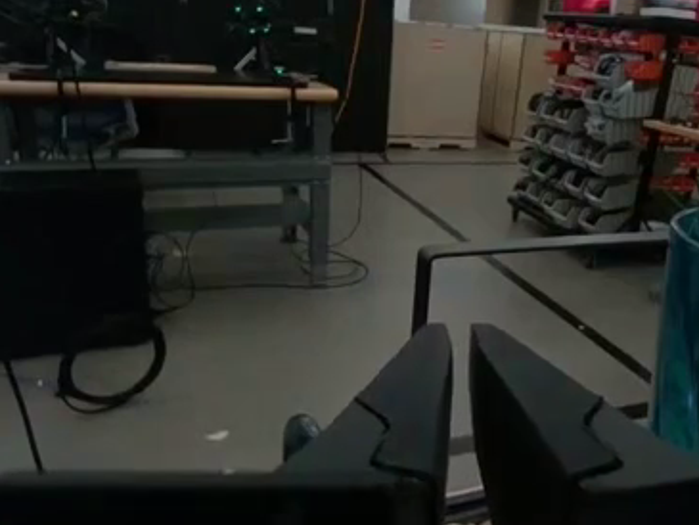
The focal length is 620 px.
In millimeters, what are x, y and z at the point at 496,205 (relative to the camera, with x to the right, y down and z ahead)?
(944, -360, 3871)

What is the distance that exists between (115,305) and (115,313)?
0.033 meters

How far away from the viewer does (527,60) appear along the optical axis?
14.820 feet

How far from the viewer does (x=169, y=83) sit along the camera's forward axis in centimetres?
233.6

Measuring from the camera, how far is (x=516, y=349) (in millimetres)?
89

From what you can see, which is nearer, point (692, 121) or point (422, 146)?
point (692, 121)

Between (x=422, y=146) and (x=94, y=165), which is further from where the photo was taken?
(x=422, y=146)

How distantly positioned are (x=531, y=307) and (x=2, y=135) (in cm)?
216.6

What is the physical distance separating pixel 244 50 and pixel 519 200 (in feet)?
5.703

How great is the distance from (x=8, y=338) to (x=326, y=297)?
1.200 m

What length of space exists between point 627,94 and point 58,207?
2368mm

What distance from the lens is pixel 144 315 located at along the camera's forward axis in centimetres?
242.1

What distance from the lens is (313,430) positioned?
0.354m

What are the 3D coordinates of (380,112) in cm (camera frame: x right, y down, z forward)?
(22.8, -107.1, 440.1)

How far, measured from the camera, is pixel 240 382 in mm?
2173

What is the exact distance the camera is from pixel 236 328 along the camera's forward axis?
2.539 metres

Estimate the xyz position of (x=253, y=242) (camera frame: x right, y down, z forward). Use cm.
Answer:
(-50.1, -10.9, 339.6)

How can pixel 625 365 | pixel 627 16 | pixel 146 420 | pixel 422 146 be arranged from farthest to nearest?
pixel 422 146, pixel 627 16, pixel 625 365, pixel 146 420

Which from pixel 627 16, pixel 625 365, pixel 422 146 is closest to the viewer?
pixel 625 365

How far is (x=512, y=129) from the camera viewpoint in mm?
4734

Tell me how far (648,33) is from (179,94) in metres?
2.022

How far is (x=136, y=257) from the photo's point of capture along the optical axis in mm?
2337
